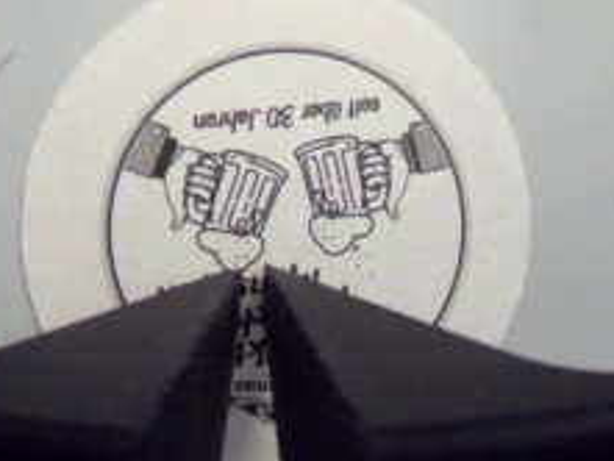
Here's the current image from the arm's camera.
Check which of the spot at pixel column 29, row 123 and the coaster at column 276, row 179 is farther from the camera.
The coaster at column 276, row 179 is farther.
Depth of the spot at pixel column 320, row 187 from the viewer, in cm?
14 cm from the camera.
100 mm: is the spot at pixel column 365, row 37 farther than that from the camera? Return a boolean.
true
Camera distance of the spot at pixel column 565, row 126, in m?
The spot at pixel column 565, row 126 sits about 0.13 m away.
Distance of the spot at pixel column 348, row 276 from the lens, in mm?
It's about 143 mm away.
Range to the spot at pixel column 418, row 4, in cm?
Its depth is about 12 cm.
